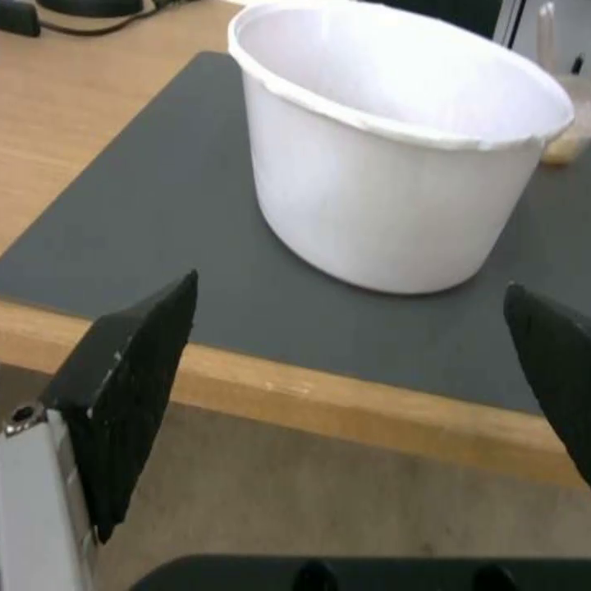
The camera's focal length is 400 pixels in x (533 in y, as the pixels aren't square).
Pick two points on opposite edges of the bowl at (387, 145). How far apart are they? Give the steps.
Actual size ≈ 17.1 cm
Edges: (243, 74), (512, 208)
Size in the image = √((512 - 243)² + (208 - 74)²) = 301 px
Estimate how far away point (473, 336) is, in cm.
24.7
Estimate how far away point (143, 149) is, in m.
0.329
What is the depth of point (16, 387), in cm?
98.3
